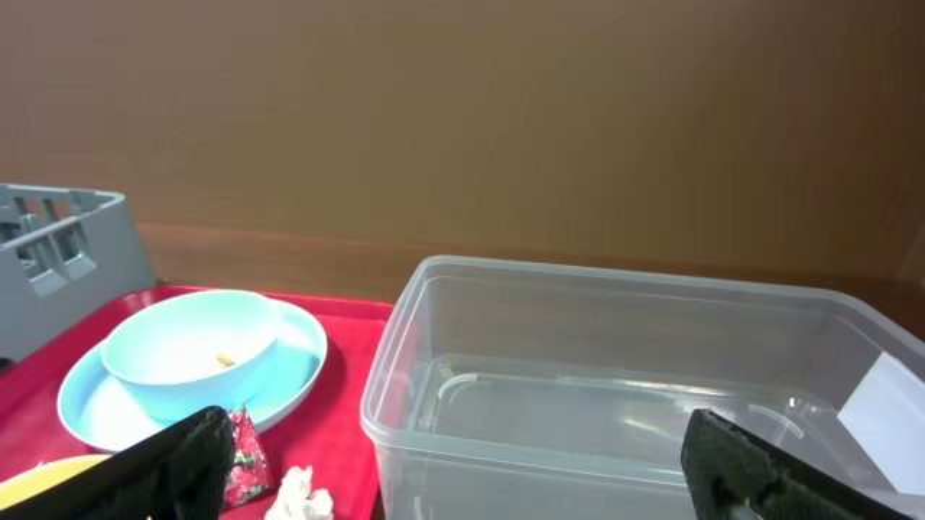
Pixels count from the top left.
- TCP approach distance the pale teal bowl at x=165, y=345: 9.8 inches
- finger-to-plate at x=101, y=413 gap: 13.9 inches
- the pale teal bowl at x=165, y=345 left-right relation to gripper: left
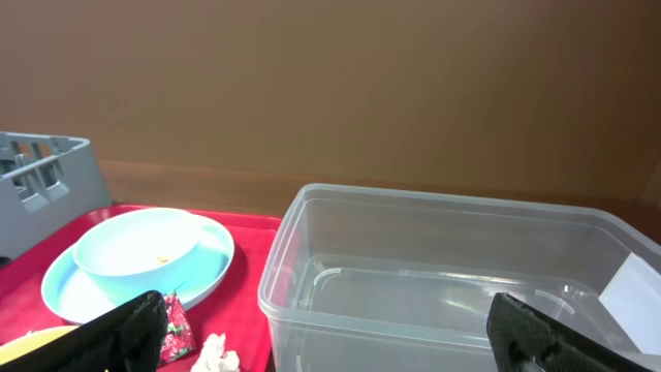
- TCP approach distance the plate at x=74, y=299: 6.9 inches
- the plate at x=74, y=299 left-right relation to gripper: left
